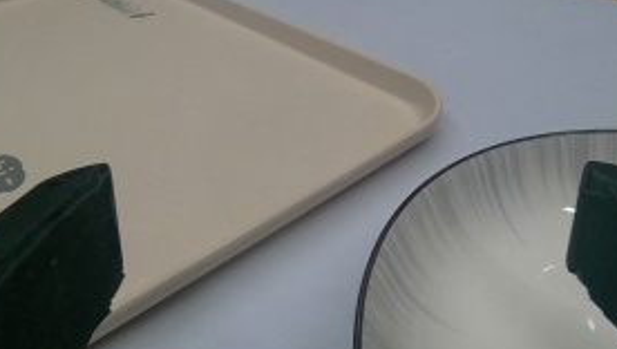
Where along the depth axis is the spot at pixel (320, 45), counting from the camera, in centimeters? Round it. 28 cm
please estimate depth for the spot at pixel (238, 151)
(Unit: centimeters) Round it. 22 cm
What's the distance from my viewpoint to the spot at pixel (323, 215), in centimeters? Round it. 19 cm
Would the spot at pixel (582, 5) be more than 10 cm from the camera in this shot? yes
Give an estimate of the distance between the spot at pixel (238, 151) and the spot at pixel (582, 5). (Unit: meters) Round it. 0.29 m
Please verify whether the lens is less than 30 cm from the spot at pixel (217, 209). yes
